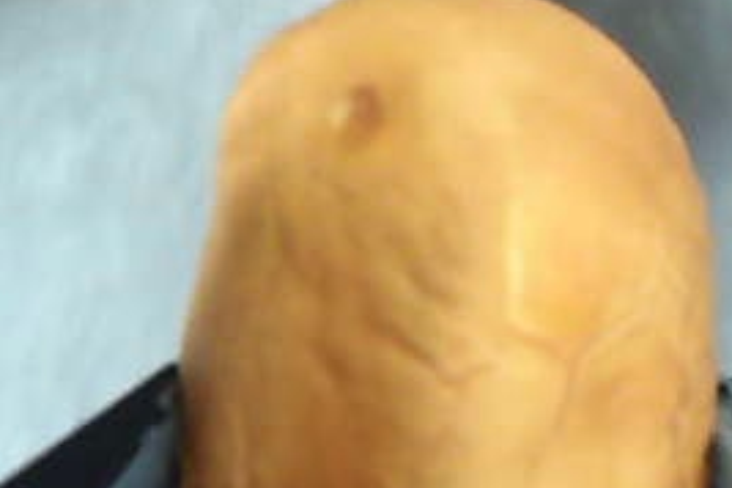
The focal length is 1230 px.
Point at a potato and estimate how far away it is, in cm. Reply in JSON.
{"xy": [450, 352], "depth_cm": 9.6}
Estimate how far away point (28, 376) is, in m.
0.174
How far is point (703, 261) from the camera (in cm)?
11.3
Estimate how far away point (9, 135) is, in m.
0.173
